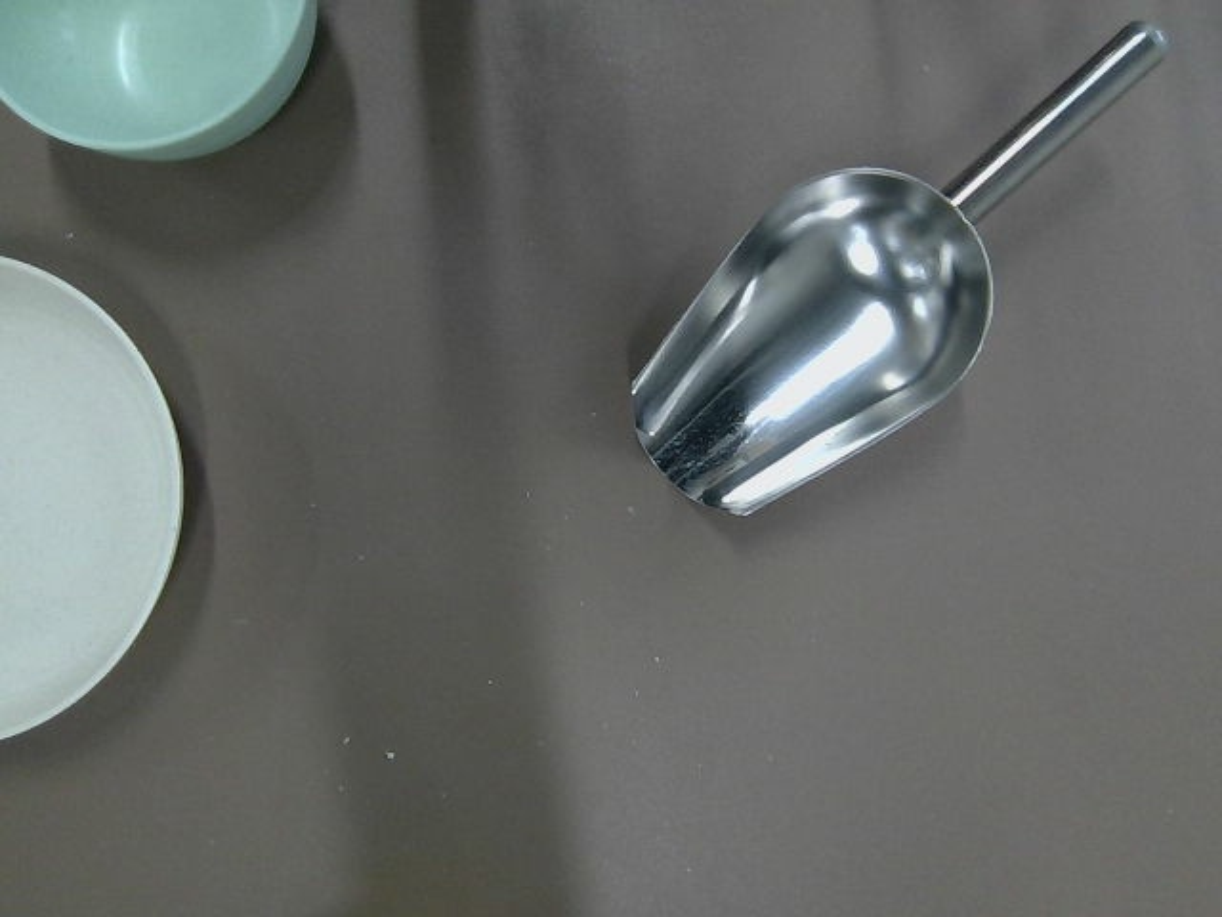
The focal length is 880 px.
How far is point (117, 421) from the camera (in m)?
0.375
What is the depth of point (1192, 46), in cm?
37.5
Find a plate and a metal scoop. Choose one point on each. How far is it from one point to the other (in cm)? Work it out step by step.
Plate: pixel (67, 497), depth ≈ 37.5 cm
Metal scoop: pixel (821, 344), depth ≈ 34.9 cm
Difference in the image plane ≈ 32.1 cm
Depth difference = 37.5 − 34.9 = 2.6 cm
Straight-line distance = √(difference in the image plane² + depth difference²) = √(32.1² + 2.6²) = 32.2 cm
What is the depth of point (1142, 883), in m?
0.360
